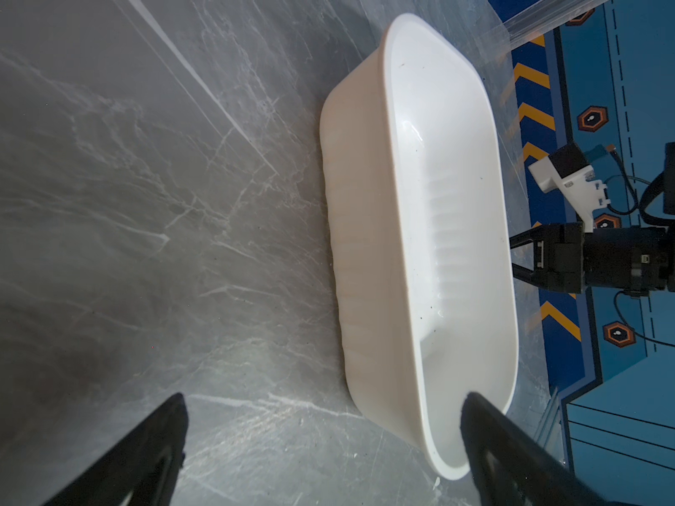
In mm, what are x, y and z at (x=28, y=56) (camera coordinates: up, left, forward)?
(65, 109, 96)

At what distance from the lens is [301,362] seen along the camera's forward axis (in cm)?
16.7

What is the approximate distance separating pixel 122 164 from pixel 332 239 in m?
0.12

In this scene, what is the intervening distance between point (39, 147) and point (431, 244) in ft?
0.90

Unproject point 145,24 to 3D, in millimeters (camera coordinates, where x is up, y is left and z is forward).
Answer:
(95, 85, 122)

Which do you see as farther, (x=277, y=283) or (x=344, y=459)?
(x=344, y=459)

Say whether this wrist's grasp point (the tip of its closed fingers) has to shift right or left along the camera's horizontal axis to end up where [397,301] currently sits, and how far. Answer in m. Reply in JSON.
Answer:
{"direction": "right", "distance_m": 0.033}

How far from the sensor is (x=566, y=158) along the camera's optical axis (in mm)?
318

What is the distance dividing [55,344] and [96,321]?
0.01 m

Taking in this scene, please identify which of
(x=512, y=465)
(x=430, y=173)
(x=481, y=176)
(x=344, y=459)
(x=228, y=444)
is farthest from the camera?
(x=430, y=173)

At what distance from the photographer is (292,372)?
16.3cm

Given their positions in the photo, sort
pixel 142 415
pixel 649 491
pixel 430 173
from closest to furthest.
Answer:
pixel 142 415 < pixel 430 173 < pixel 649 491

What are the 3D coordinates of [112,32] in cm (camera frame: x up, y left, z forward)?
(8.5, 9.3, 11.3)

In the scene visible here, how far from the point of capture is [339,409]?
0.18 meters

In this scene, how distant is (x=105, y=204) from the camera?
10.8 cm

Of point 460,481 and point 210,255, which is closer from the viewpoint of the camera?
point 210,255

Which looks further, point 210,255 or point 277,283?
point 277,283

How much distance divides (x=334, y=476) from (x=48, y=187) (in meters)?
0.20

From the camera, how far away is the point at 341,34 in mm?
216

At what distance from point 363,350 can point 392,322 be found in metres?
0.03

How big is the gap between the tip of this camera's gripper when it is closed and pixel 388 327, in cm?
6.2

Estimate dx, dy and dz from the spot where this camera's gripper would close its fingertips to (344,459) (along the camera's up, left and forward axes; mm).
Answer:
(-75, -7, 91)

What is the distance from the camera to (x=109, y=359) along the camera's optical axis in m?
0.11

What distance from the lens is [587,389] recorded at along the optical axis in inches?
24.93

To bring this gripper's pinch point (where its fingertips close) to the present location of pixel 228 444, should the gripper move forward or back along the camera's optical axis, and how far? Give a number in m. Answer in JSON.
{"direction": "forward", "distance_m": 0.040}

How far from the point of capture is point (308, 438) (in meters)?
0.17

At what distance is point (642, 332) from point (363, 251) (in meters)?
0.72
